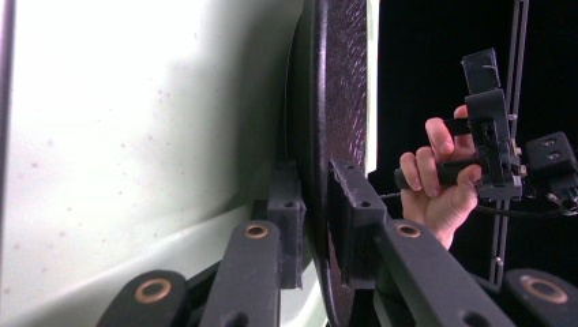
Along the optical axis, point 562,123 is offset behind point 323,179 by seventy-six centimetres.
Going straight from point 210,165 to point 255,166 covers three centimetres.
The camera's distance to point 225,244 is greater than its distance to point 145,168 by three centimetres.
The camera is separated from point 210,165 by nine centimetres.
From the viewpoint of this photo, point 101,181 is six centimetres away.
